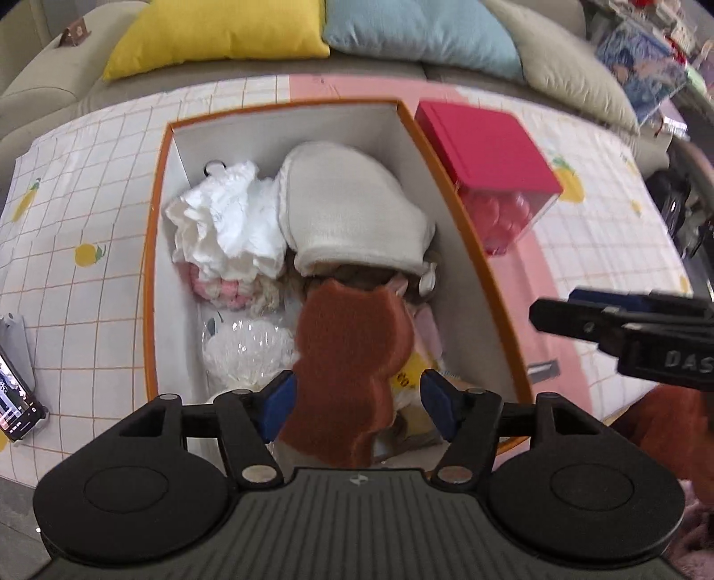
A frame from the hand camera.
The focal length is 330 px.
<question>Who is nearer to the camera, the brown plush toy at (344, 353) or the surface at (459, 449)? Answer in JSON.</question>
<answer>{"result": "surface at (459, 449)"}</answer>
<question>If I'm looking through this camera, how far away is the orange-rimmed white box at (451, 188)? I need it in inches. Roughly is fine. Answer in JSON.</question>
<answer>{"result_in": 9}</answer>
<question>whats closer to the camera the surface at (248, 56) or the cream towel at (353, 210)
Answer in JSON.</question>
<answer>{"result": "cream towel at (353, 210)"}</answer>
<question>How much is the distance from the brown plush toy at (344, 353) to the surface at (485, 87)? I need it in inches. Roughly is fine. Answer in JSON.</question>
<answer>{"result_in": 25}</answer>
<question>Farther one, the surface at (579, 429) or the surface at (245, 84)? Answer in JSON.</question>
<answer>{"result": "surface at (245, 84)"}</answer>
<question>Which sits in front relative to the camera, the surface at (97, 377) or the surface at (145, 442)? Answer in JSON.</question>
<answer>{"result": "surface at (145, 442)"}</answer>
